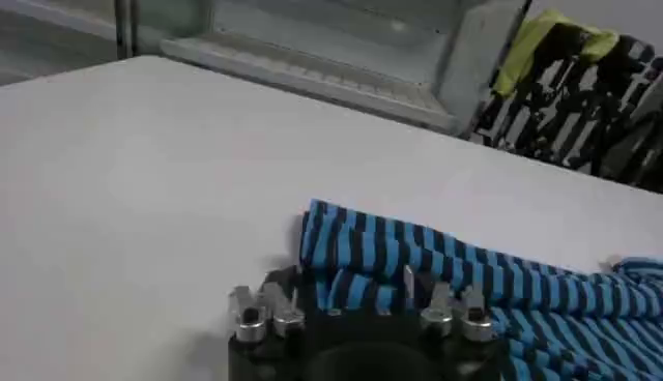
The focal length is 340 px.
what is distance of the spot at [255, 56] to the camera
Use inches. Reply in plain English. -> The spot at [255, 56] lies at roughly 43.2in from the camera.
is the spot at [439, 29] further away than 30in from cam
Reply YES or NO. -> YES
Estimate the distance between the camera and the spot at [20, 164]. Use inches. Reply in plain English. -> The spot at [20, 164] is at a depth of 10.1in.
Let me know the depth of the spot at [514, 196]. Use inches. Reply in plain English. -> The camera sees the spot at [514, 196] at a depth of 17.8in.
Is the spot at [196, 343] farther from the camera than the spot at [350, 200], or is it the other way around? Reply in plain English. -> Between the spot at [196, 343] and the spot at [350, 200], the greater distance from the camera belongs to the spot at [350, 200].
